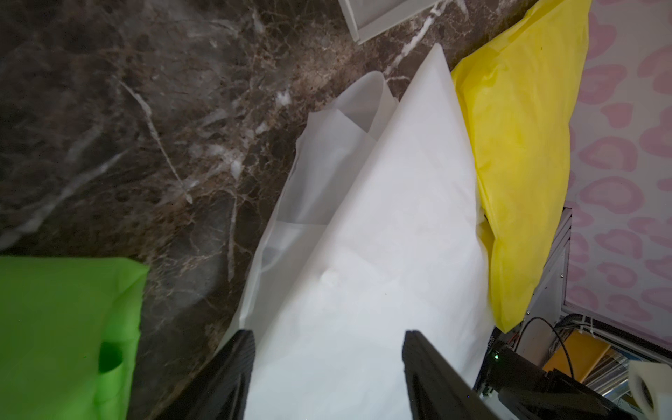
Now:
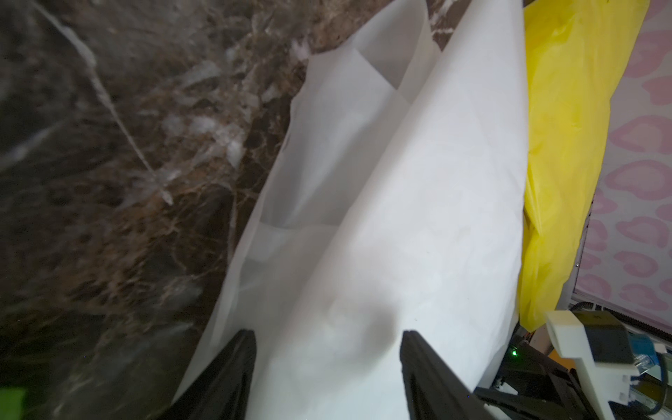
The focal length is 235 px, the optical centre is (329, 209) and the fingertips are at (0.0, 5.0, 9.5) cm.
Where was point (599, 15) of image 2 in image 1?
[535, 59]
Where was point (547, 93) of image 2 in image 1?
[488, 122]
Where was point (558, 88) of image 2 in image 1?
[498, 119]
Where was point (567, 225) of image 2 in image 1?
[528, 232]
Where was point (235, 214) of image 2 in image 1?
[235, 212]
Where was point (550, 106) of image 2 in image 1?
[494, 132]
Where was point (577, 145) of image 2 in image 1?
[527, 164]
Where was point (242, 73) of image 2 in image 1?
[242, 115]
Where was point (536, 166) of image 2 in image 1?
[487, 180]
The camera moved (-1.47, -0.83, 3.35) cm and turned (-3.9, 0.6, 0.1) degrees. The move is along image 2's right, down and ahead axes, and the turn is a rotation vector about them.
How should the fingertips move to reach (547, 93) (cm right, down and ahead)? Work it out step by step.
Same point in image 1: (488, 122)
Lens distortion: small
Without the rotation = (488, 122) rotated by (3.9, -0.6, -0.1) degrees = (489, 104)
Parallax in x = 489 - 547 = -58 px
Pixels from centre = 489 - 329 = 160 px
Depth = (focal length · move right - pixels from centre · move ahead) / parallax = (235 · (-1.47) - 160 · 3.35) / (-58) = (-345.45 - 536) / (-58) = -881.45 / (-58) = 15.2 cm
Right of the camera ≈ 14.2 cm
Down from the camera ≈ -7.0 cm
Offset = (right, down, depth) - fingertips = (14.2, -7.0, 15.2) - (0.0, 5.0, 9.5) = (14.2, -12.0, 5.7) cm
Would closing now pinch that exact spot? no
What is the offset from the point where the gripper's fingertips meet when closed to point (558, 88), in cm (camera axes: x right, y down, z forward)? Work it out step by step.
Same point in image 1: (498, 119)
Lens distortion: small
Without the rotation = (498, 119) rotated by (3.9, -0.6, -0.1) degrees = (499, 101)
Parallax in x = 499 - 558 = -59 px
Pixels from centre = 499 - 329 = 170 px
Depth = (focal length · move right - pixels from centre · move ahead) / parallax = (235 · (-1.47) - 170 · 3.35) / (-59) = (-345.45 - 569.5) / (-59) = -914.95 / (-59) = 15.5 cm
Right of the camera ≈ 15.2 cm
Down from the camera ≈ -7.5 cm
Offset = (right, down, depth) - fingertips = (15.2, -7.5, 15.5) - (0.0, 5.0, 9.5) = (15.2, -12.5, 6.0) cm
Would closing now pinch that exact spot? no
